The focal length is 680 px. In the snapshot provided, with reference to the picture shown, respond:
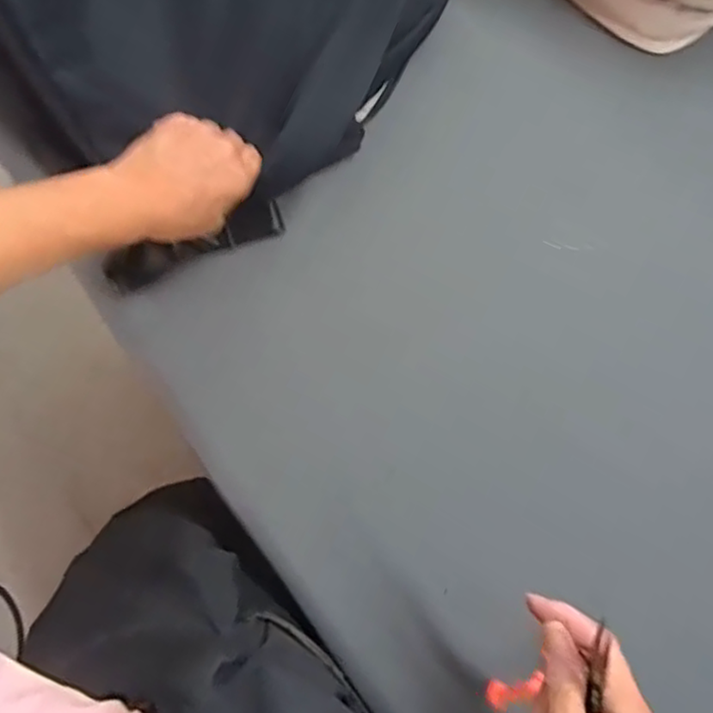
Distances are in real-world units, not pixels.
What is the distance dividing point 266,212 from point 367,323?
0.121 meters

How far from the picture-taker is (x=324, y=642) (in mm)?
527

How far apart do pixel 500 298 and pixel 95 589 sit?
37.9 centimetres

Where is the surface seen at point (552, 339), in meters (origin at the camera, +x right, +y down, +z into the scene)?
(0.147, -0.017, 0.523)

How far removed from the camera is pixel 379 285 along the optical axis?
546mm

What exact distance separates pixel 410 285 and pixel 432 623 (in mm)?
241

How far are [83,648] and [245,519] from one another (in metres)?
0.136

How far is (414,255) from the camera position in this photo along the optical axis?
54.1 cm

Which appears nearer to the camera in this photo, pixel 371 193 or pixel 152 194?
pixel 152 194

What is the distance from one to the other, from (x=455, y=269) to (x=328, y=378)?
0.435ft

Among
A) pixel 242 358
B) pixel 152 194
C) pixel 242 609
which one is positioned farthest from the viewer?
pixel 242 358

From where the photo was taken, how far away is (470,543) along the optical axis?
1.738 feet

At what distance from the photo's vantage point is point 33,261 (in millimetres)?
346

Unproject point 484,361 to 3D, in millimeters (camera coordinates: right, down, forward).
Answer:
(99, -1, 540)

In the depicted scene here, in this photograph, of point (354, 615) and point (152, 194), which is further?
point (354, 615)

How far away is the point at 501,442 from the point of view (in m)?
0.535

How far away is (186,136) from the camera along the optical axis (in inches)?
16.52

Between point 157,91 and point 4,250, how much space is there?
237 mm

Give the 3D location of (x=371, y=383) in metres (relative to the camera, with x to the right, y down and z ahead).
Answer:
(0.011, 0.016, 0.552)

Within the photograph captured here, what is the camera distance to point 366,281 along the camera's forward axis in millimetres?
545

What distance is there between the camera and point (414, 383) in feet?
1.804

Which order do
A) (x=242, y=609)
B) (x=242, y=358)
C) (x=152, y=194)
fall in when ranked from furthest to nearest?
(x=242, y=358) > (x=242, y=609) > (x=152, y=194)

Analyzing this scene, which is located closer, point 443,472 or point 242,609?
point 242,609
